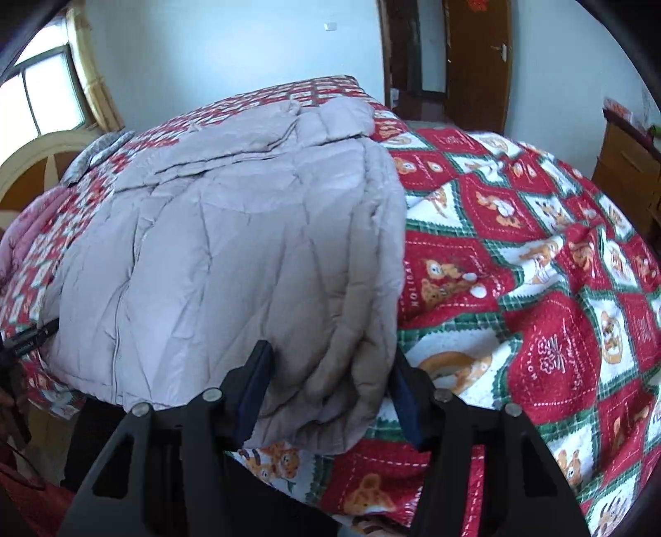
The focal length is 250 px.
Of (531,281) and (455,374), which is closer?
(455,374)

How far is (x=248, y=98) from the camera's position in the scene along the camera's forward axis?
928mm

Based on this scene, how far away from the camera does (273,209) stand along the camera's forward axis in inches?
7.22

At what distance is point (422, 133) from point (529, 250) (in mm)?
240

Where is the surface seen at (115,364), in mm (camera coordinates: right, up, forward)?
(-166, -69, 144)

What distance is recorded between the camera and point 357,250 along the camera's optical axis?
127mm

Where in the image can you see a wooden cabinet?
(624, 165)

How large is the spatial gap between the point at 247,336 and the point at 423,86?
13.536 feet

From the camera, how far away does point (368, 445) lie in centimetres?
9.5

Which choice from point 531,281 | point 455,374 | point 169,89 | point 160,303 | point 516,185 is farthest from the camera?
point 169,89

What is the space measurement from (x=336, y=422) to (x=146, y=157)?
566 mm

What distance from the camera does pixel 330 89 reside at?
28.36 inches

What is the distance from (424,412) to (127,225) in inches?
12.52

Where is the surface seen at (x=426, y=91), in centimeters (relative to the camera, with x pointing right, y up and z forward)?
(149.8, 271.3, 274.5)

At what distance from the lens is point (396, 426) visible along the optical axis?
0.308 ft

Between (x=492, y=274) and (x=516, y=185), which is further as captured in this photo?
(x=516, y=185)

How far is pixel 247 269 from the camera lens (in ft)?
0.501

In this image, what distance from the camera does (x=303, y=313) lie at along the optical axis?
0.120 m
